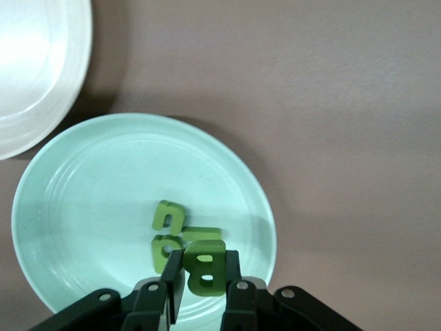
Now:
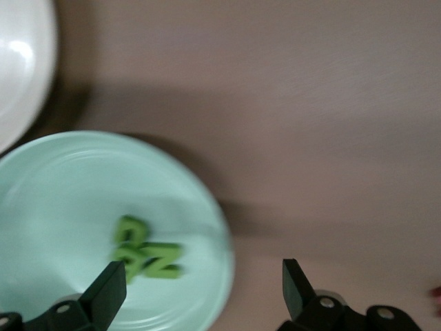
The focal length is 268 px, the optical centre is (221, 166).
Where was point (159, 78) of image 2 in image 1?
[193, 59]
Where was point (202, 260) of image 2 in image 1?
[241, 243]
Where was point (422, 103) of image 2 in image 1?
out of view
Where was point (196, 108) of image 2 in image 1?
[231, 87]
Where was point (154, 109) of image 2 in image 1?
[189, 91]
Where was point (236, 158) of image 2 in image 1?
[274, 137]
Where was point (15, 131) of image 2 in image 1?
[53, 118]
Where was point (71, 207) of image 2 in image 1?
[108, 195]
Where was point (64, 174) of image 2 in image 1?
[101, 161]
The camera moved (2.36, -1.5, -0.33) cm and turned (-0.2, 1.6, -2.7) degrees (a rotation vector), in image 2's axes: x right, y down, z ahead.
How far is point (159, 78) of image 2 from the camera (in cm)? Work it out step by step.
In image 1: (193, 59)
Lens distortion: small
With the camera's turn undone = (193, 59) rotated by (0.2, -1.6, 2.7) degrees = (190, 56)
Disparity in x = 190 − 159 = 31 px
Pixels from centre = 190 − 221 = -31 px
Depth = (focal length × move right − pixels from centre × move ahead) ÷ disparity = (268 × 2.36 − (-31) × (-0.33)) ÷ 31 = (632.48 − 10.23) ÷ 31 = 622.25 ÷ 31 = 20.1 cm
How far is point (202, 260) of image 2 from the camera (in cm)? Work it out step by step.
In image 1: (241, 243)
Lens distortion: small
With the camera's turn undone = (241, 243) rotated by (0.2, -1.6, 2.7) degrees = (230, 243)
Disparity in x = 230 − 202 = 28 px
Pixels from centre = 230 − 221 = 9 px
Depth = (focal length × move right − pixels from centre × move ahead) ÷ disparity = (268 × 2.36 − 9 × (-0.33)) ÷ 28 = (632.48 − (-2.97)) ÷ 28 = 635.45 ÷ 28 = 22.7 cm
